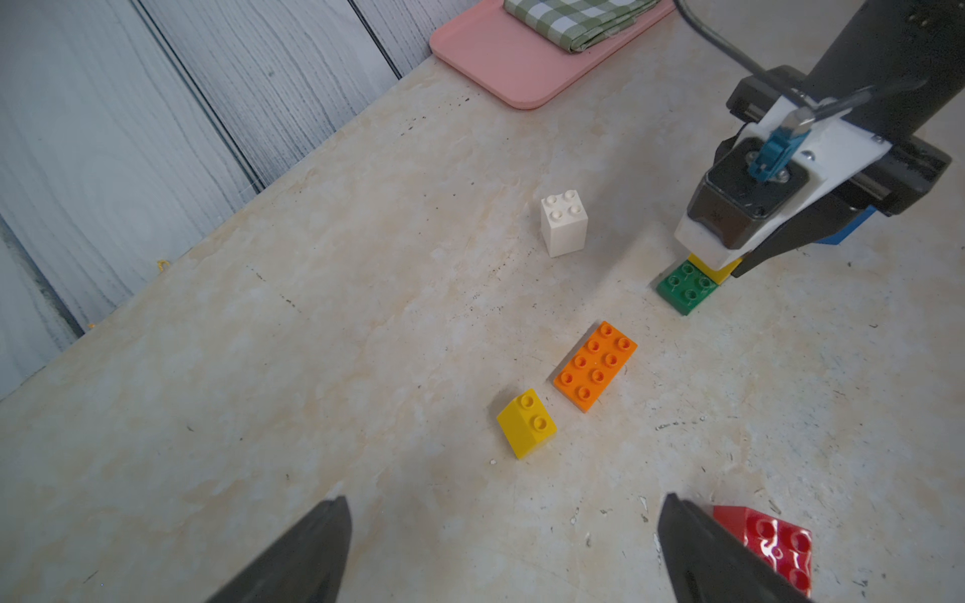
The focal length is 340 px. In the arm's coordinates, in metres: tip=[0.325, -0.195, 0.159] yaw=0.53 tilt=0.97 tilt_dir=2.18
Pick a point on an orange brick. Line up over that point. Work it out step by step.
Orange brick: pixel (588, 373)
Where the gripper would land: (519, 506)
Gap right in the image ~ 0.055 m
Gap up in the image ~ 0.080 m
Image right, in the arm's axes = (cos(yaw), sin(yaw)) = (cos(0.53), sin(0.53)) = (0.863, 0.506)
Image up, in the arm's axes = (-sin(yaw), cos(yaw)) = (-0.506, 0.863)
Move = gap right * image right + gap up * image up = 0.055 * (0.863, 0.506) + 0.080 * (-0.506, 0.863) = (0.007, 0.097) m
Goal = tip + move = (0.325, -0.195) + (0.007, 0.097) = (0.332, -0.098) m
Distance to move = sqrt(0.007**2 + 0.097**2) = 0.097 m
Lined up before the move (within 0.02 m)? 0.097 >= 0.02, so no
